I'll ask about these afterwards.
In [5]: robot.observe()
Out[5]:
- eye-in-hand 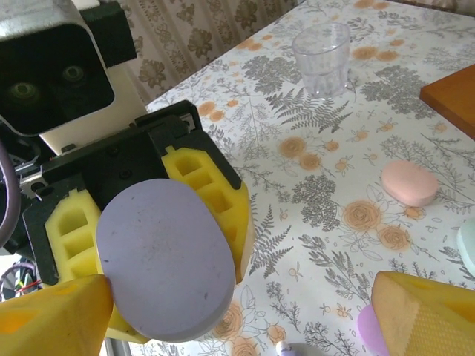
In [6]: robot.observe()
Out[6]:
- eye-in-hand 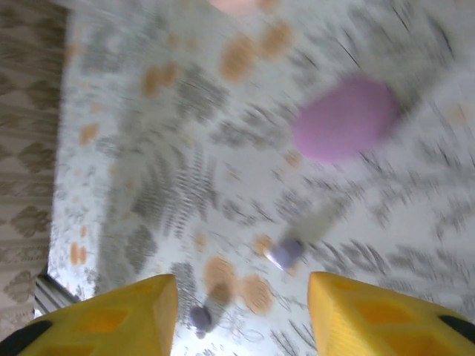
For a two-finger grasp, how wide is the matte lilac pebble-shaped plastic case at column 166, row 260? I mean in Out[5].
0.040 m
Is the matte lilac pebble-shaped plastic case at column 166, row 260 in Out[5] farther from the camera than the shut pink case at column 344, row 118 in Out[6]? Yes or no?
no
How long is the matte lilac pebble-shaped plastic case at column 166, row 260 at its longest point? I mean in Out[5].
0.058 m
